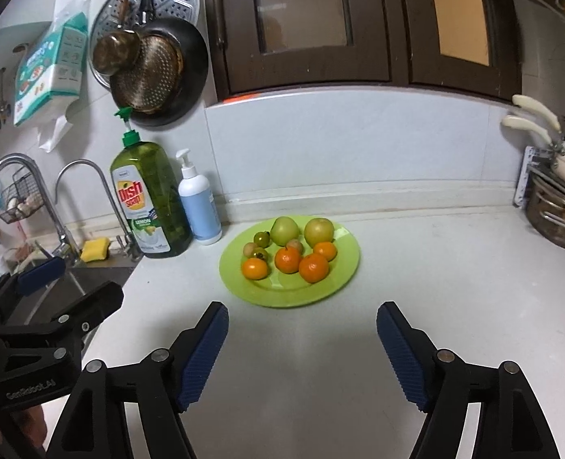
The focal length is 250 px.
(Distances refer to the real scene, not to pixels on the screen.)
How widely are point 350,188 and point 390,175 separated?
0.088 m

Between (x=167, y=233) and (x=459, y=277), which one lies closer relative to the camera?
(x=459, y=277)

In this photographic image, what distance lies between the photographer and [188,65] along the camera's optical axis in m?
0.347

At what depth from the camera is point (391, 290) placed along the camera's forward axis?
318mm

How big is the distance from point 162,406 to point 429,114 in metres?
0.540

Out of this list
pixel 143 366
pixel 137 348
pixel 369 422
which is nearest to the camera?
pixel 143 366

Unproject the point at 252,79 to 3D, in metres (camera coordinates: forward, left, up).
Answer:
(0.451, 0.067, 0.310)

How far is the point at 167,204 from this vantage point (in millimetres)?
423

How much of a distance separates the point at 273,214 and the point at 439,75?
1.609 feet

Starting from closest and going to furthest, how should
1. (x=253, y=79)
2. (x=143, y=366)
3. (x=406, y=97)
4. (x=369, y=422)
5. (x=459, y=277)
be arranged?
(x=143, y=366)
(x=369, y=422)
(x=459, y=277)
(x=406, y=97)
(x=253, y=79)

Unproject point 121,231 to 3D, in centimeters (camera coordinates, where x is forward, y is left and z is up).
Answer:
(57.6, 43.5, -0.3)

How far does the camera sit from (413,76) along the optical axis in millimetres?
406

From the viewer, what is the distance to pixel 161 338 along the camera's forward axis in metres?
0.301

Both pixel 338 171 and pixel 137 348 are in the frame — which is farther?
pixel 338 171

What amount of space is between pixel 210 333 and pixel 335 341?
216 mm

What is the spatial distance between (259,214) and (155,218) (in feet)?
0.703

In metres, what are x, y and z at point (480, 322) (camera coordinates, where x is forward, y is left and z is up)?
(0.235, -0.256, -0.121)

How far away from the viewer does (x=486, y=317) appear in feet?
0.779

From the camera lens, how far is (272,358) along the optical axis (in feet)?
0.858

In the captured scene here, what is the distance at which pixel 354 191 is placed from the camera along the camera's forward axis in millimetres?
490

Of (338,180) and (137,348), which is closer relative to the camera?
(137,348)

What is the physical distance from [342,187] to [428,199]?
19.3 cm

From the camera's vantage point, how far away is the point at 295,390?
224mm
